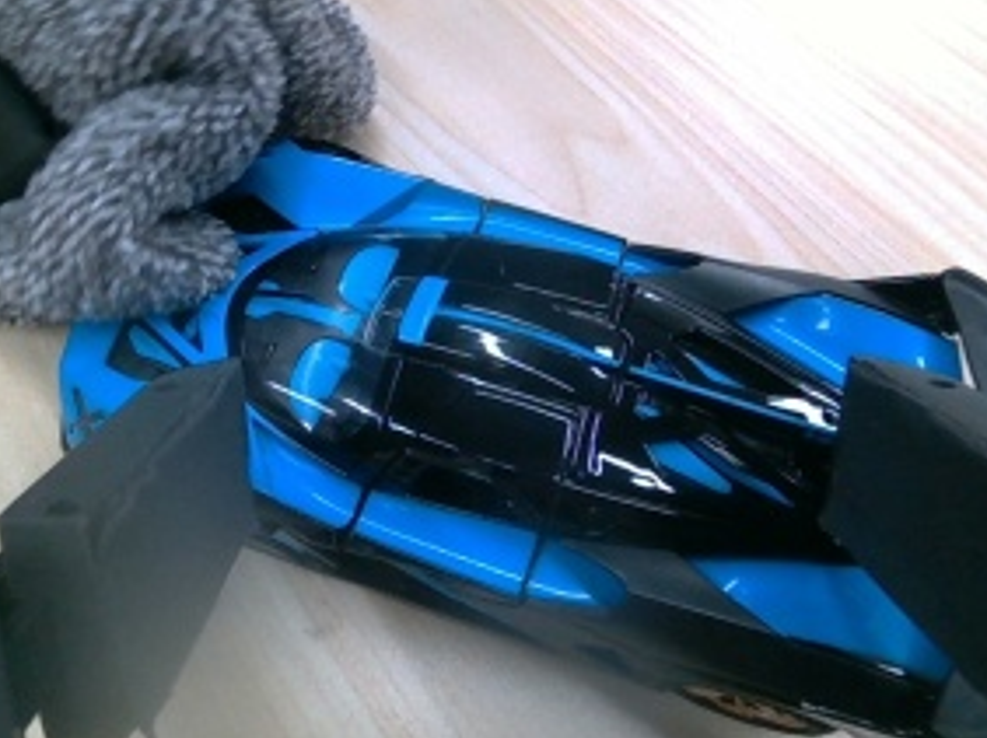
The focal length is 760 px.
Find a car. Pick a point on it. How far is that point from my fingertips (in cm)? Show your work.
Where the fingertips would meet: at (531, 396), depth ≈ 11.2 cm
Car: at (547, 410), depth ≈ 10.0 cm
Forward = object depth - fingertip depth = 10.0 - 11.2 = -1.2 cm
Right of the fingertips ≈ 0.1 cm
Down from the fingertips ≈ 0.1 cm
Total distance = sqrt(forward^2 + right^2 + down^2) = sqrt((-1.2)^2 + 0.1^2 + 0.1^2) = 1.2 cm
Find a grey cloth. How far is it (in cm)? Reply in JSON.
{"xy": [187, 50], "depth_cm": 10.6}
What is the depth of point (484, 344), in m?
0.103
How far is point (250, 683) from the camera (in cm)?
11.5
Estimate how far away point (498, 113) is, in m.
0.174
